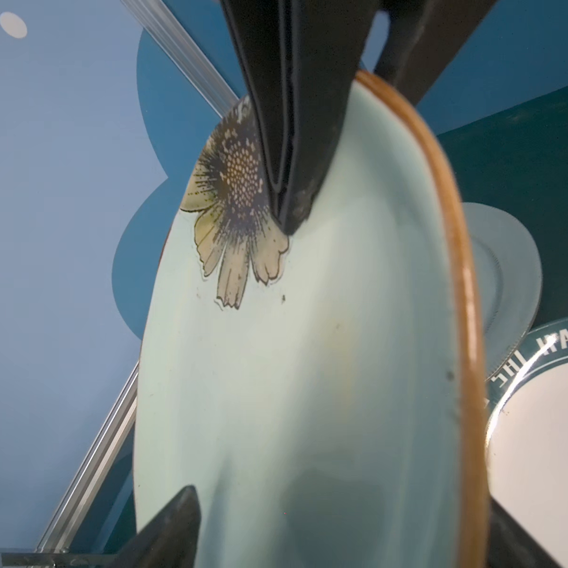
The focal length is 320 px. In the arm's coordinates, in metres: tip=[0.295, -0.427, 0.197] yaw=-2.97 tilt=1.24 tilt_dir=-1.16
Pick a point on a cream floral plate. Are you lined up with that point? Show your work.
Cream floral plate: at (311, 397)
Going straight down, the gripper lands at: (322, 497)
Offset right in the image ≈ 0.004 m
Offset up in the image ≈ 0.024 m
Image right, in the arm's axes = (cos(yaw), sin(yaw)) = (cos(-2.97), sin(-2.97)) = (-0.985, -0.171)
Image up, in the arm's axes = (-sin(yaw), cos(yaw)) = (0.171, -0.985)
Move = offset right · image right + offset up · image up = 0.004 · (-0.985, -0.171) + 0.024 · (0.171, -0.985) = (0.000, -0.024) m
Goal = tip + move = (0.295, -0.427) + (0.000, -0.024) = (0.295, -0.451) m
Length of the move = √(0.000² + (-0.024)²) = 0.024 m
Lined up (within 0.02 m)? 0.024 ≥ 0.02, so no
